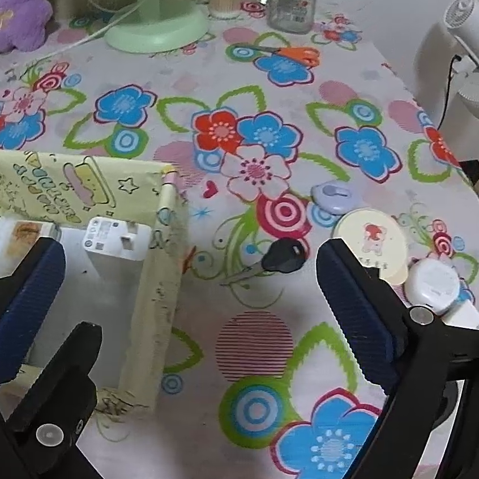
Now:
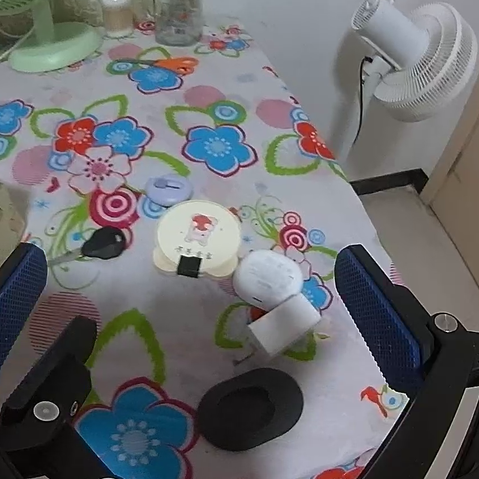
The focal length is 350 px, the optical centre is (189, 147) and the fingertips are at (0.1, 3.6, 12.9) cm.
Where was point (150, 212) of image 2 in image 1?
[322, 221]
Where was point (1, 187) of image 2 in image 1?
[183, 204]
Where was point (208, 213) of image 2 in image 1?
[377, 222]
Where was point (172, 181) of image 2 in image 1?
[339, 188]
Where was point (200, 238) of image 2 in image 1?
[375, 248]
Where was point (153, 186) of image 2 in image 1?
[322, 193]
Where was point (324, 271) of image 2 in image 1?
[467, 275]
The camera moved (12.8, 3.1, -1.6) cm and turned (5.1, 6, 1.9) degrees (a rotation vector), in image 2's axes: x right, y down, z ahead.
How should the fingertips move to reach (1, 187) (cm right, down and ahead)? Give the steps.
Match in image 1: (183, 204)
Lens distortion: too large to triangulate
Depth: about 25.8 cm
Right of the camera: about -15.6 cm
Down from the camera: about 3.3 cm
From the fingertips = (right, down, depth) - fingertips = (-15.6, 3.3, 25.8) - (0.1, 3.6, 12.9) = (-15.7, -0.3, 12.9) cm
Is that point where the fingertips would close? no
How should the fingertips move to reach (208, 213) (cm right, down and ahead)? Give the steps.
Match in image 1: (377, 222)
Lens distortion: too large to triangulate
Depth: about 30.7 cm
Right of the camera = (x - centre x) * depth / focal length = (208 - 189) * 30.7 / 350 = 1.7 cm
Down from the camera = (y - centre y) * depth / focal length = (213 - 147) * 30.7 / 350 = 5.8 cm
From the fingertips = (right, down, depth) - fingertips = (1.7, 5.8, 30.7) - (0.1, 3.6, 12.9) = (1.6, 2.2, 17.8) cm
Is that point where the fingertips would close? no
